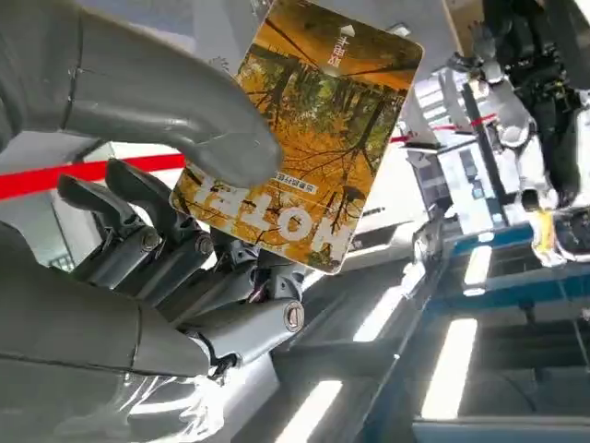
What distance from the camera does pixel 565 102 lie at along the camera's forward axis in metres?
1.702

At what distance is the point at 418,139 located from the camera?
3259 mm

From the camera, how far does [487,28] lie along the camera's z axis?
1.662 meters

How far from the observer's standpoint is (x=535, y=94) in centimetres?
172.4

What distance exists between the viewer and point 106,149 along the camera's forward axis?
320.8 cm

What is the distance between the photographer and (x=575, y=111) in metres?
1.690

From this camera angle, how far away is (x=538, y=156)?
63.96 inches

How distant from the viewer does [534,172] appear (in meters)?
1.629

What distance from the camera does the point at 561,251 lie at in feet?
6.078
